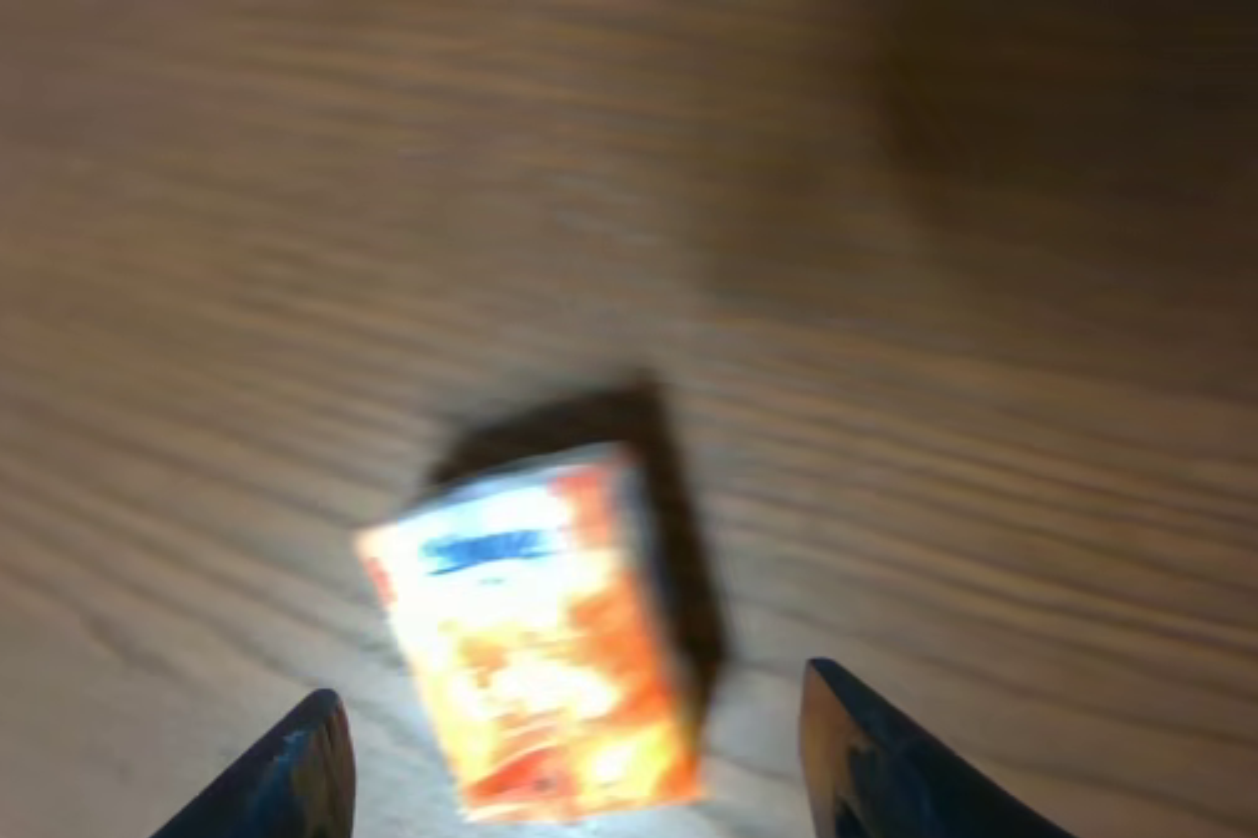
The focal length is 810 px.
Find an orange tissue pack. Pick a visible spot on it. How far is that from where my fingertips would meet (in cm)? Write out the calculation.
Where the fingertips would meet: at (548, 741), depth ~ 9.5 cm
Orange tissue pack: at (510, 568), depth ~ 15.4 cm
Forward = object depth - fingertip depth = 15.4 - 9.5 = 5.9 cm
Right of the fingertips ~ -0.7 cm
Down from the fingertips ~ -1.1 cm
Straight-line distance = sqrt(forward**2 + right**2 + down**2) = sqrt(5.9**2 + (-0.7)**2 + (-1.1)**2) = 6.0 cm
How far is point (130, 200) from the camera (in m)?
0.191
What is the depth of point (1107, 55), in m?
0.138
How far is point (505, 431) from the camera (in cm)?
18.1
